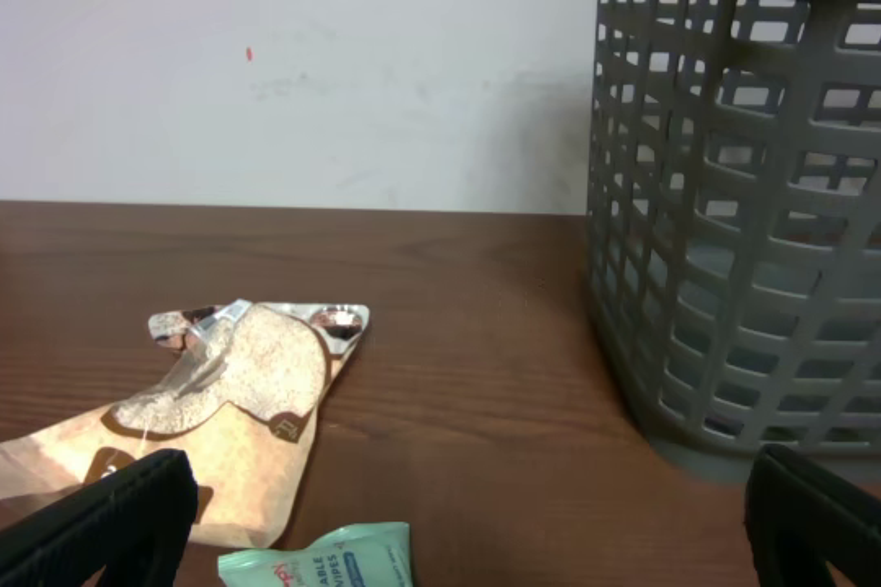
Prompt: Compared with the teal wipes packet seen at column 359, row 556, does the cream snack pouch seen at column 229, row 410 have more room between it and the photo's bottom edge?
Response: yes

Prompt: Of the gripper's left or right sides in the wrist camera view, which one lacks the cream snack pouch?
Response: right

